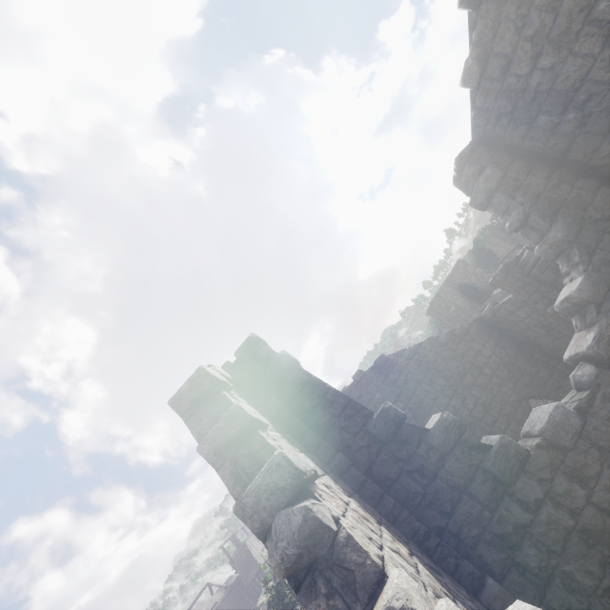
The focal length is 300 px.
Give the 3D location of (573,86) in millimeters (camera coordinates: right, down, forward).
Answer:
(5416, -4415, 6156)

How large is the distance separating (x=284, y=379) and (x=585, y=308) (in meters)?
6.31

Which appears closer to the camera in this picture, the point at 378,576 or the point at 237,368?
the point at 378,576

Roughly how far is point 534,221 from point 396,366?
951 centimetres

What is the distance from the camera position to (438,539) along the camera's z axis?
4.74m

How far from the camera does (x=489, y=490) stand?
16.6 feet

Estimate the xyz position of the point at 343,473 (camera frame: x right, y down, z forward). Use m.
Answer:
(0.68, 2.95, 5.36)

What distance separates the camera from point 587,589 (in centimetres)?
438

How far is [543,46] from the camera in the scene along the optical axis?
597 cm

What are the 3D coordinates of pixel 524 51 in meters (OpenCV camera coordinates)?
(4.47, -5.15, 6.21)

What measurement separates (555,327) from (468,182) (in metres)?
8.03

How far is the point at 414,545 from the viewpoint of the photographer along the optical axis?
4.53 meters

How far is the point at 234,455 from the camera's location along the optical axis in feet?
12.2

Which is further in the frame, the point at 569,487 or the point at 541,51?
the point at 541,51

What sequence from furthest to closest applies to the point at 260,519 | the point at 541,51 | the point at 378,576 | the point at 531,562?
the point at 541,51 → the point at 531,562 → the point at 260,519 → the point at 378,576

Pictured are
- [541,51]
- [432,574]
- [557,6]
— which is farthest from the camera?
[541,51]

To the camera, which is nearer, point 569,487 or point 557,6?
point 569,487

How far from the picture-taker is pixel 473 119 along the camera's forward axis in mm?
7855

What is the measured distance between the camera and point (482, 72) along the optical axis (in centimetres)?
691

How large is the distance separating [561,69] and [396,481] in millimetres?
8592

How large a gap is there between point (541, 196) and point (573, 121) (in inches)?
61.2

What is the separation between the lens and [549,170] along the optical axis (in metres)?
7.45

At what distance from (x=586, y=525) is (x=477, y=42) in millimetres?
9236
